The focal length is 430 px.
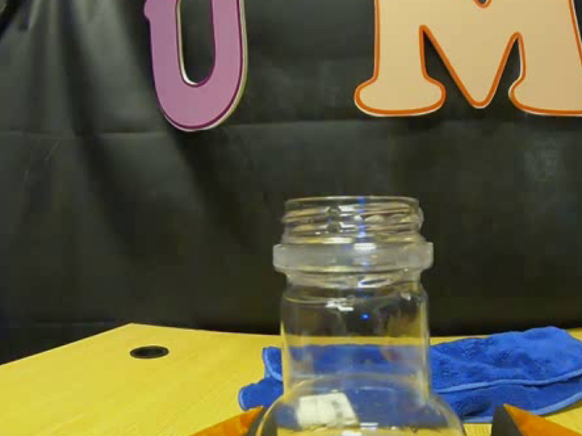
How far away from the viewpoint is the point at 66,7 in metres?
0.62

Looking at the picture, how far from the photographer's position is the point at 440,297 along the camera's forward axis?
0.50 metres

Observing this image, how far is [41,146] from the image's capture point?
0.62 m

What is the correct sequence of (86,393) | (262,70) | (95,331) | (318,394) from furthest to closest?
(95,331) → (262,70) → (86,393) → (318,394)

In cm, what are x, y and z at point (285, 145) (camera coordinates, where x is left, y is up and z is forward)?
(0.9, 10.5, 52.9)

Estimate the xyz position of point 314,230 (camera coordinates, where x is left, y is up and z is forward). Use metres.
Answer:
(-0.005, -0.003, 0.096)

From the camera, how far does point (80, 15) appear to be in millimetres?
613

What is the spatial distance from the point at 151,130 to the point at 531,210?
1.750 feet

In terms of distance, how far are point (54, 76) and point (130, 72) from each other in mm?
178

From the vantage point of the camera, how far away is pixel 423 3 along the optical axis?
46.2 centimetres

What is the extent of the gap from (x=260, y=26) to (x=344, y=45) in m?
0.12

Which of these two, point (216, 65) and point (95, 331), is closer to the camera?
point (216, 65)

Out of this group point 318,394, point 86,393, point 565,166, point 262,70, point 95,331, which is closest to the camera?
point 318,394

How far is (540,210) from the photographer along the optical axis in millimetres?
454

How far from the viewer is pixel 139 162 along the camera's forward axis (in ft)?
1.93

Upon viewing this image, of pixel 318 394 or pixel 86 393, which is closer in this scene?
pixel 318 394

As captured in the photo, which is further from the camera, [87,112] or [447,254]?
[87,112]

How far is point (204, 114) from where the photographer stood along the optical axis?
51.4 cm

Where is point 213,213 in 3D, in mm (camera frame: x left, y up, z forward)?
(107, 7, 570)

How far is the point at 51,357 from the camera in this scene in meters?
0.48

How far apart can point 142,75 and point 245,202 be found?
281 millimetres

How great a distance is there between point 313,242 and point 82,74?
2.255 feet

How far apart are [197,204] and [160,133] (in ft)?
0.43
